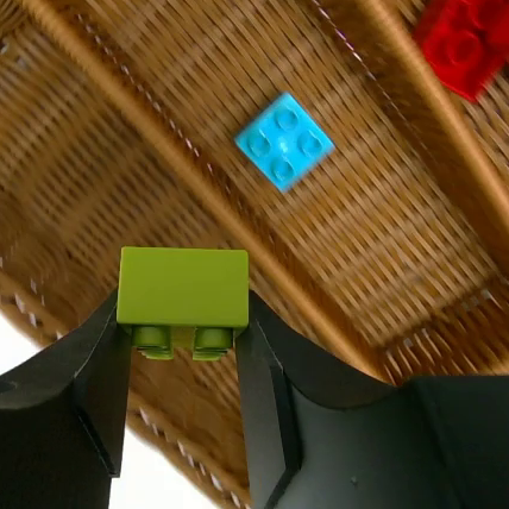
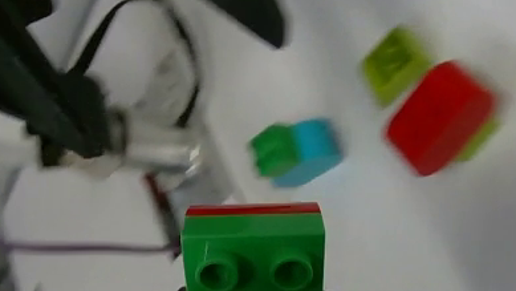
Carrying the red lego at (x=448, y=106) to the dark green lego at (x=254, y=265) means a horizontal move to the left in the frame.
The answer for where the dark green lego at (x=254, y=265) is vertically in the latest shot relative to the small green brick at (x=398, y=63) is down.
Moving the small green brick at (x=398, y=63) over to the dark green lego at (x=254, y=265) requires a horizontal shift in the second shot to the left.
